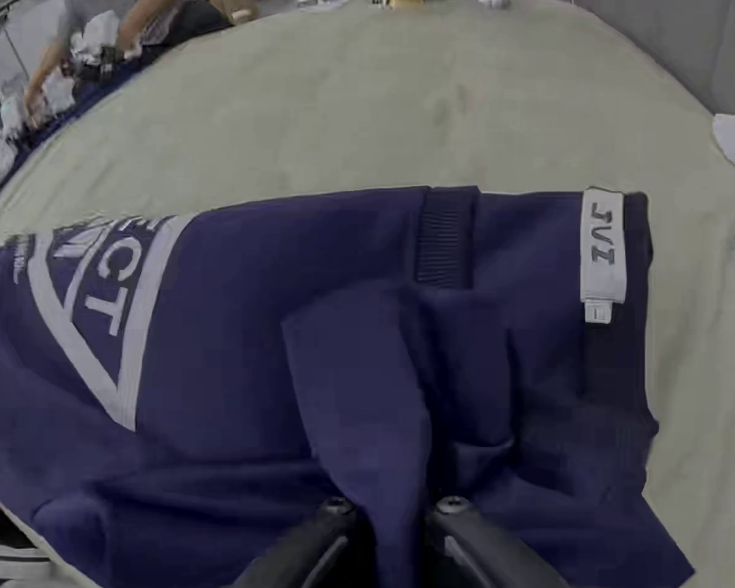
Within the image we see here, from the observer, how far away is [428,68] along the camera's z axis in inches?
12.41

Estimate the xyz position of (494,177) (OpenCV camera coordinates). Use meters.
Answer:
(0.076, -0.073, 0.200)

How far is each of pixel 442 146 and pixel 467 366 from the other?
173mm

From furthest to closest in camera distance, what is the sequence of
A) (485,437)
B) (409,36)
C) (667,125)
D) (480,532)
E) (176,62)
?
(176,62), (409,36), (667,125), (485,437), (480,532)

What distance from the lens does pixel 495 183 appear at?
196mm

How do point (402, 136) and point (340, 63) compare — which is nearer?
point (402, 136)

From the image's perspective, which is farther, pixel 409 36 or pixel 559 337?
pixel 409 36

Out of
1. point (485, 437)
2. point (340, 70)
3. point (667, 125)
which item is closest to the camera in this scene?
point (485, 437)

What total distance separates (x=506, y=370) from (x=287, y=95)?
13.50 inches

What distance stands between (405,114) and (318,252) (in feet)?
0.57

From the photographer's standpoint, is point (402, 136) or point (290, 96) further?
point (290, 96)

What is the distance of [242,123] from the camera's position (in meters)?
0.30

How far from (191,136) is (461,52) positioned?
31.1 cm

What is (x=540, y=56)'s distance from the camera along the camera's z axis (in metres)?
0.32

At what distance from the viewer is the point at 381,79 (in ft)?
1.01

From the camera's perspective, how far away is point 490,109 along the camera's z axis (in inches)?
9.82

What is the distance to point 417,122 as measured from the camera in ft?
0.82

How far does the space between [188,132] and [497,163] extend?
1.031 ft

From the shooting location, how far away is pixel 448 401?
106mm

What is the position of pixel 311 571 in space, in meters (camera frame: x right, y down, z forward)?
(-0.014, 0.061, 0.061)

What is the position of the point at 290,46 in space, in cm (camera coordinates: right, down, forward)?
(-12.7, -38.7, 45.7)

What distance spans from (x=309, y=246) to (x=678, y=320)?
18.4 centimetres

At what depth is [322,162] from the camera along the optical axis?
23.5 cm
